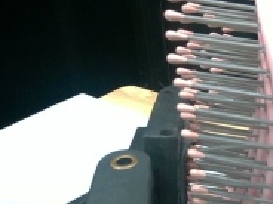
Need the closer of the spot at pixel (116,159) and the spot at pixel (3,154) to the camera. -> The spot at pixel (116,159).
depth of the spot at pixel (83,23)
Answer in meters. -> 1.327 meters.
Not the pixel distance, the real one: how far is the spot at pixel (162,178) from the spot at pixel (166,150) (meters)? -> 0.007 meters.
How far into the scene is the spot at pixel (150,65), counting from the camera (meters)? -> 1.468 meters.
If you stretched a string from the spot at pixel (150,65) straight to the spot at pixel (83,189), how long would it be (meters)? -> 1.137 meters.
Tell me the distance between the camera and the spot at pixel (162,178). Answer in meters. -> 0.080 meters.
